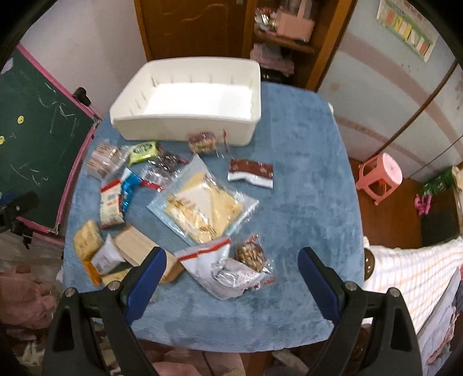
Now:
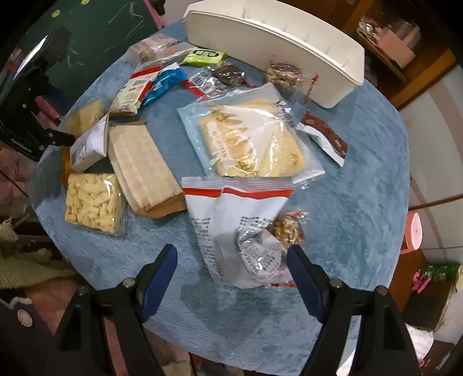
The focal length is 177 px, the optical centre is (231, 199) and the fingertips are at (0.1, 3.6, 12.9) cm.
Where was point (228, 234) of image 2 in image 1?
[209, 275]
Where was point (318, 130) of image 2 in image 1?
[244, 170]
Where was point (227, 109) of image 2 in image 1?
[177, 197]
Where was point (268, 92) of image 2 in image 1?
[198, 164]
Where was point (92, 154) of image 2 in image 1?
[113, 262]
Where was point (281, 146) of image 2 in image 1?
[220, 205]
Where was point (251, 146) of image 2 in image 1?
[201, 216]
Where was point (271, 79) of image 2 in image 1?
[195, 150]
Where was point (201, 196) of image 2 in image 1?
[189, 259]
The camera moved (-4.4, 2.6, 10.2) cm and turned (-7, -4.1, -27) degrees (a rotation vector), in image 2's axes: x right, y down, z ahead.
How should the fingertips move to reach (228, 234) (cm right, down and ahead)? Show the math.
In image 1: (209, 275)
Lens distortion: too large to triangulate
Depth by eye ~ 10.7 cm
Right of the camera = (x - centre x) * depth / focal length = (228 - 231) * 10.7 / 177 = -0.2 cm
Down from the camera = (y - centre y) * depth / focal length = (234 - 199) * 10.7 / 177 = 2.1 cm
From the fingertips = (right, down, depth) - fingertips = (-0.2, 2.1, 10.7) - (0.1, 3.6, 12.9) = (-0.3, -1.5, -2.2) cm
Between the fingers? no
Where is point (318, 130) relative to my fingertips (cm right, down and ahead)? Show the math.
In image 1: (244, 170)
Lens distortion: too large to triangulate
Depth by eye ~ 20.4 cm
Right of the camera ~ 11.6 cm
Down from the camera ~ -9.3 cm
From the fingertips = (right, down, depth) - fingertips = (11.6, -9.3, 20.4) - (0.1, 3.6, 12.9) = (11.5, -12.9, 7.5) cm
Between the fingers? no
